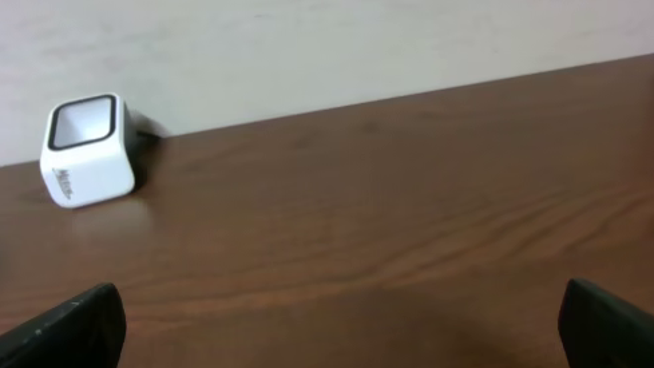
Operator: Lateral offset, tool tip to the white scanner? Roughly is fine. Don't use digits.
Robot: Left: two hundred sixty-three millimetres
